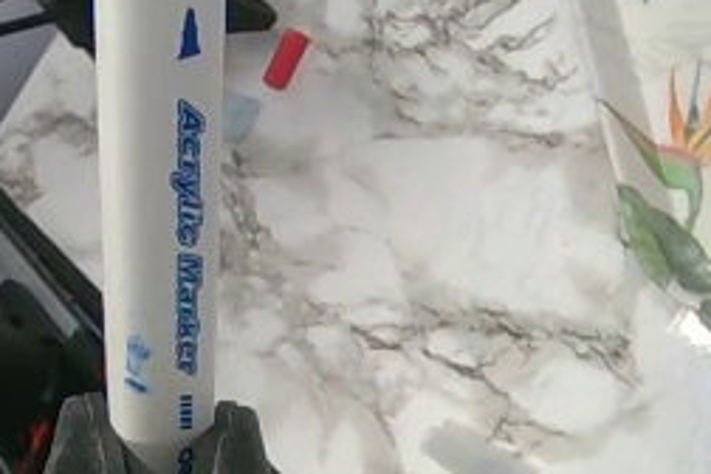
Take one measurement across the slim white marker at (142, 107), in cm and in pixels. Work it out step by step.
Actual span ≈ 1.2 cm
Endpoints: (100, 107), (221, 107)
Span in pixels = 221 − 100 = 121 px
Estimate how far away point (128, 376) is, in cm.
12.2
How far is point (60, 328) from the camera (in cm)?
62.4
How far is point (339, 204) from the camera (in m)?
0.50
